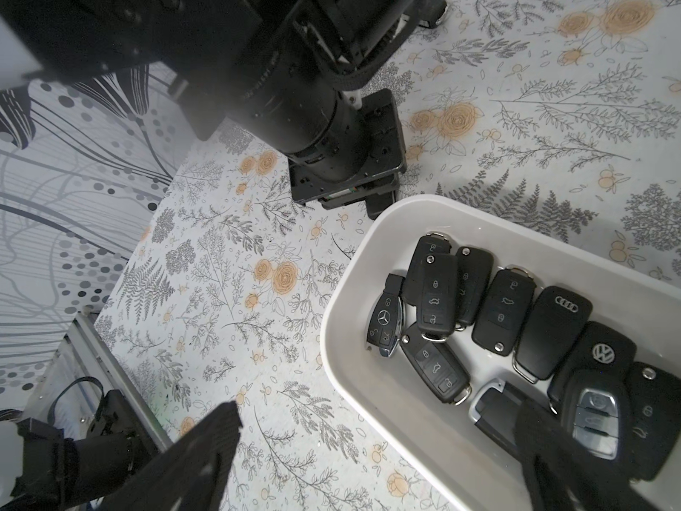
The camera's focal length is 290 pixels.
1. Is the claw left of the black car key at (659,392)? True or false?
True
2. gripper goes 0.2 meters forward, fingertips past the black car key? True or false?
True
